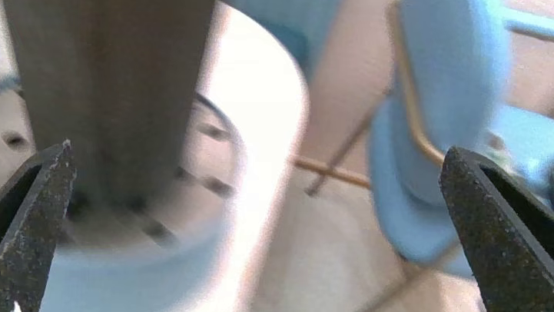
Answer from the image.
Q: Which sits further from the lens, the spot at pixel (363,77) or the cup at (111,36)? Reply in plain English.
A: When the cup at (111,36) and the spot at pixel (363,77) are compared by camera distance, the farther is the spot at pixel (363,77).
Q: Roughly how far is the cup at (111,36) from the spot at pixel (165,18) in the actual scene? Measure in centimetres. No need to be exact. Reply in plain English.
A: The direct distance between the cup at (111,36) and the spot at pixel (165,18) works out to 2 cm.
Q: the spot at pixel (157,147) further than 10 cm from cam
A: yes
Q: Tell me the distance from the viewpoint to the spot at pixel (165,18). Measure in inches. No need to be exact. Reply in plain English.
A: The spot at pixel (165,18) appears at a camera distance of 6 in.
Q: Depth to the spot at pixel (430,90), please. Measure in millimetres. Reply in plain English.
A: The spot at pixel (430,90) sits 697 mm from the camera.
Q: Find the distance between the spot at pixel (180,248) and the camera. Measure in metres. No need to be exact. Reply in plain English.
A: The spot at pixel (180,248) has a depth from the camera of 0.20 m.
